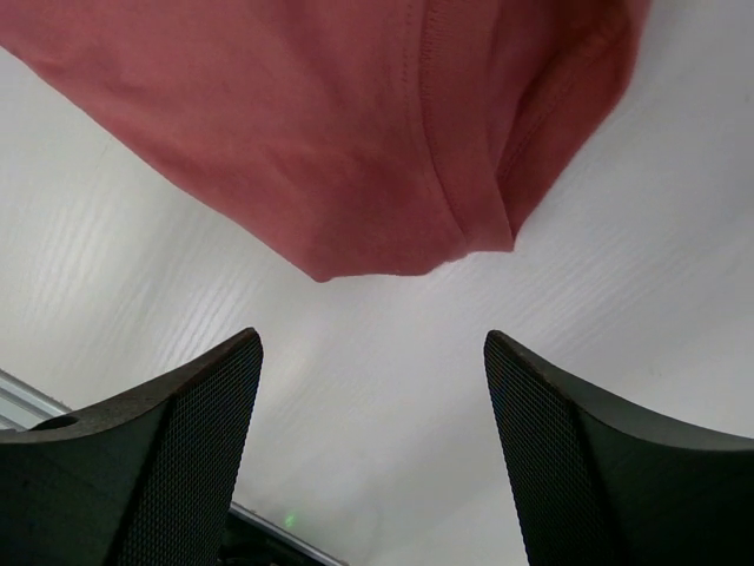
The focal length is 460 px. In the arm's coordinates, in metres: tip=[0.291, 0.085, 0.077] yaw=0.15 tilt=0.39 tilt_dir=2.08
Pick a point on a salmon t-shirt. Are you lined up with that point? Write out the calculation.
Salmon t-shirt: pixel (331, 118)
Spot straight below the gripper: (394, 251)
Gap right in the picture ≈ -0.019 m
Gap up in the picture ≈ 0.062 m
Picture right, in the arm's axes = (cos(yaw), sin(yaw)) = (cos(0.15), sin(0.15)) = (0.989, 0.149)
Picture up, in the arm's axes = (-sin(yaw), cos(yaw)) = (-0.149, 0.989)
Move = gap right · picture right + gap up · picture up = -0.019 · (0.989, 0.149) + 0.062 · (-0.149, 0.989) = (-0.028, 0.058) m
New position = tip + move = (0.291, 0.085) + (-0.028, 0.058) = (0.263, 0.143) m
Length of the move = √((-0.028)² + 0.058²) = 0.064 m
Lined up (within 0.02 m)? 0.064 ≥ 0.02, so no
